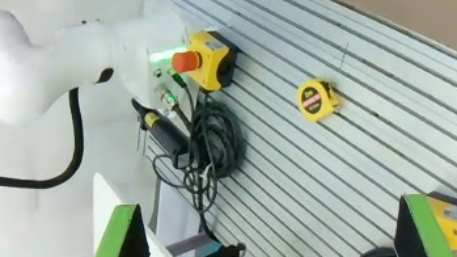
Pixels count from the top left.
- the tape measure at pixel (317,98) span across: 6 centimeters
